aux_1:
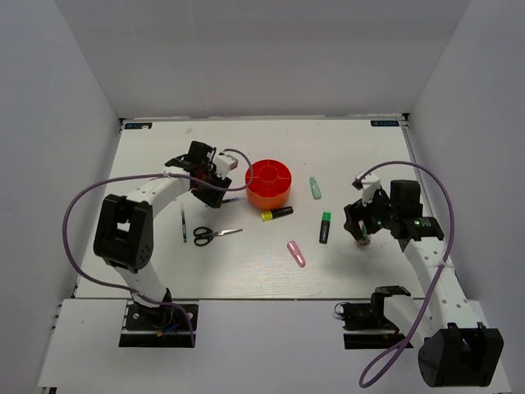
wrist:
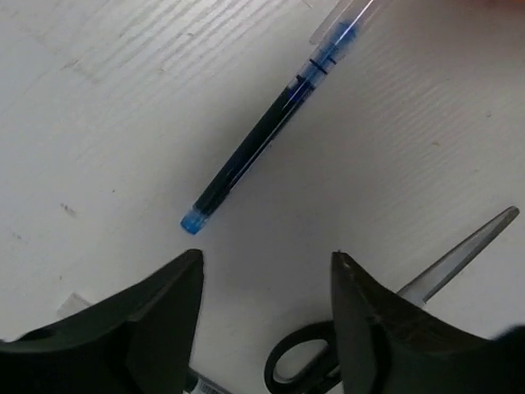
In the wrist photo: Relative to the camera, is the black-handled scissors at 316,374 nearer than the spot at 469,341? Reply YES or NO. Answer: NO
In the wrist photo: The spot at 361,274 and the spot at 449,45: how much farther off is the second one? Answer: It's 2.0 inches farther away.
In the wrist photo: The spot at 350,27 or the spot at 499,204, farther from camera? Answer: The spot at 499,204 is deeper.
